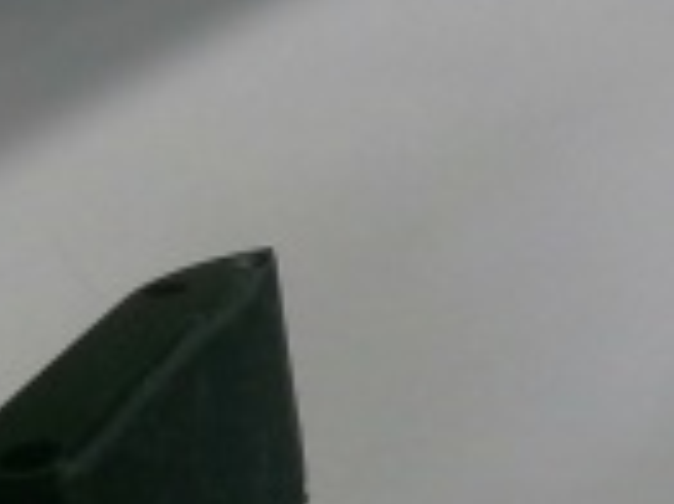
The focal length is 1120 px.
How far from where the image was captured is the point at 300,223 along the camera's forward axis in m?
0.203

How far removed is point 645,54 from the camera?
211mm

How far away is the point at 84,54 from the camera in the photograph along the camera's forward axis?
0.767ft

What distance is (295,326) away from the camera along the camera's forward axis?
191 millimetres

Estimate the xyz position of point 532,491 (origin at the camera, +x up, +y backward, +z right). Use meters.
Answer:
(-0.036, -0.167, 0.029)

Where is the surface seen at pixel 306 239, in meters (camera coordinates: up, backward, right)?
(0.002, -0.200, -0.004)

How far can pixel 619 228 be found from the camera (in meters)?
0.190

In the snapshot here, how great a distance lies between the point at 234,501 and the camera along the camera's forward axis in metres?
0.096

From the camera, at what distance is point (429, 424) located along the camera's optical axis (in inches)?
6.95

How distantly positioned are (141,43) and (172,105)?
1.7cm

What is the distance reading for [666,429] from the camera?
0.168m

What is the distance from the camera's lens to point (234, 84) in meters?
0.223

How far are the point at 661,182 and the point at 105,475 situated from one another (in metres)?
0.139

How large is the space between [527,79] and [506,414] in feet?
0.228

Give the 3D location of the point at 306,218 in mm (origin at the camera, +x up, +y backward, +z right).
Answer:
(6, -203, -4)
